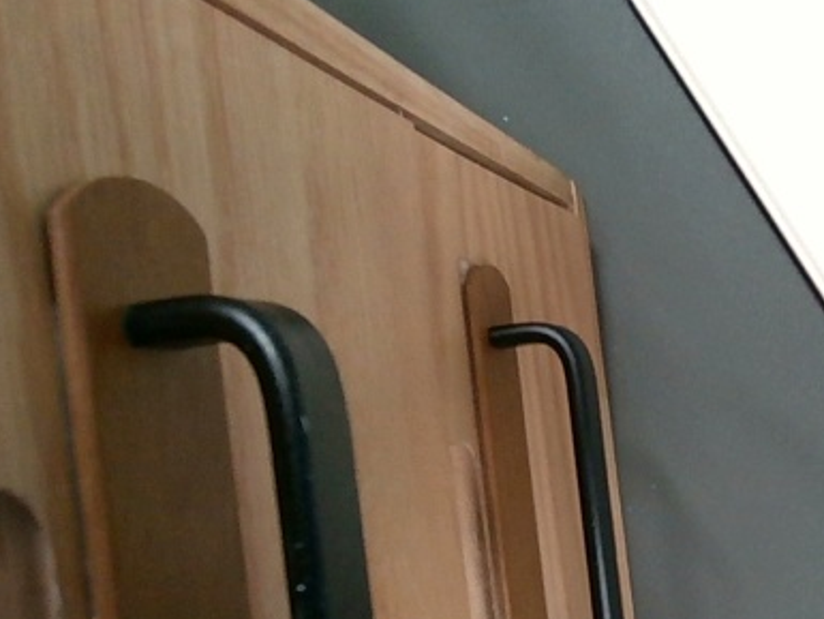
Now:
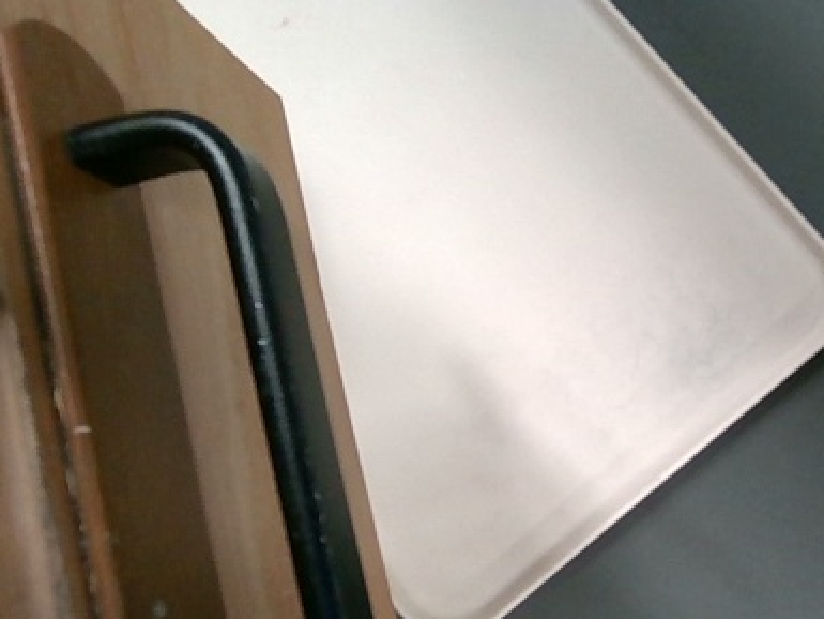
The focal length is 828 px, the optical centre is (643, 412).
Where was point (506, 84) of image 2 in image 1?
out of view
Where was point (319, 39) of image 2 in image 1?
out of view
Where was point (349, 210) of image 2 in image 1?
out of view
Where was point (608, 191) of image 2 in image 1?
out of view
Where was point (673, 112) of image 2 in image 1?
out of view
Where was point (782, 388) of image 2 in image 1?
out of view
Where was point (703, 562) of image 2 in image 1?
out of view
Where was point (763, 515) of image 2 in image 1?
out of view
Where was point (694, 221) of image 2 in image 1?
out of view
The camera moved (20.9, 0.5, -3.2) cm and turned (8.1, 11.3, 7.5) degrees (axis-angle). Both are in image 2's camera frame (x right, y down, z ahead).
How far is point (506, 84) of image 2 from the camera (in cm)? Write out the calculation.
In image 1: out of view, so can't triangulate
Depth by eye: about 41.4 cm
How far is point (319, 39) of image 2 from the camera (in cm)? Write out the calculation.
In image 1: out of view, so can't triangulate
Depth by eye: about 42.2 cm
